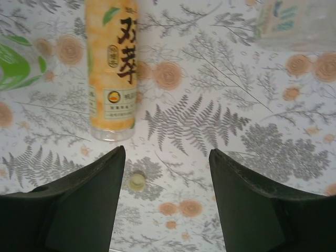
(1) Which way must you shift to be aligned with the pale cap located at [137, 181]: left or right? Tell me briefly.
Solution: Left, no doubt.
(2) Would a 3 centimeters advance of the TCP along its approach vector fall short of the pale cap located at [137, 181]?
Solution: yes
